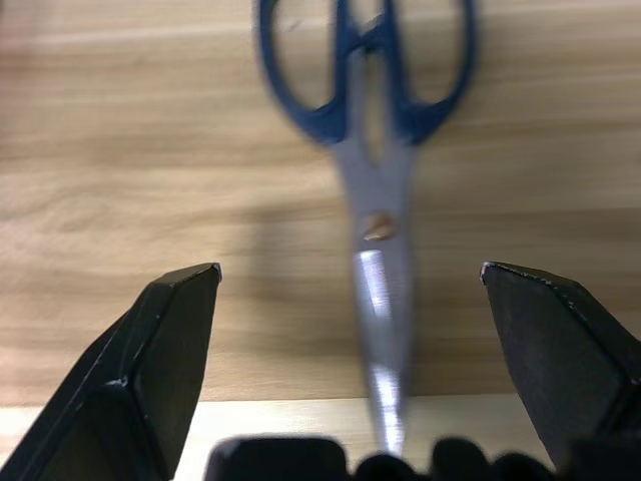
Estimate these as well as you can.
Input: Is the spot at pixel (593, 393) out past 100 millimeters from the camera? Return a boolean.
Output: false
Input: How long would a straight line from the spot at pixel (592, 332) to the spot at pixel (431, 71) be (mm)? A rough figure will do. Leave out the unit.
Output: 111
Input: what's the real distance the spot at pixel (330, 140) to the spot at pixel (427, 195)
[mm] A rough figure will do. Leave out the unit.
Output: 38
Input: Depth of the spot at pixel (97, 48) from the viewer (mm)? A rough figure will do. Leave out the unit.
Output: 159
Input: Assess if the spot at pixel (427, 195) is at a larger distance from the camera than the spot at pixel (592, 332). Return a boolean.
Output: true
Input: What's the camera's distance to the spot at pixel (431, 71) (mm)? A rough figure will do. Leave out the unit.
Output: 145
